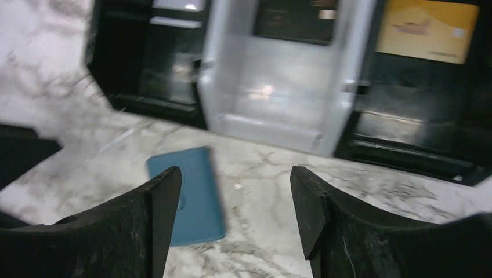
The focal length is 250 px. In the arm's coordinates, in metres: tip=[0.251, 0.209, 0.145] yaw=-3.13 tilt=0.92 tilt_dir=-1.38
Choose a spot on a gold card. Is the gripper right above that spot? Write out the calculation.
Gold card: pixel (427, 27)
Where the gripper would land: (267, 159)
Offset right in the image ≈ 0.157 m
Offset up in the image ≈ 0.127 m
Image right, in the arm's axes = (cos(yaw), sin(yaw)) = (cos(-3.13), sin(-3.13)) = (-1.000, -0.012)
Image up, in the arm's axes = (-sin(yaw), cos(yaw)) = (0.012, -1.000)
Move = offset right × image right + offset up × image up = 0.157 × (-1.000, -0.012) + 0.127 × (0.012, -1.000) = (-0.155, -0.129) m
New position = tip + move = (0.251, 0.209) + (-0.155, -0.129) = (0.096, 0.080) m
Distance to move = √((-0.155)² + (-0.129)²) = 0.202 m
Lined up (within 0.02 m)? 0.202 ≥ 0.02, so no
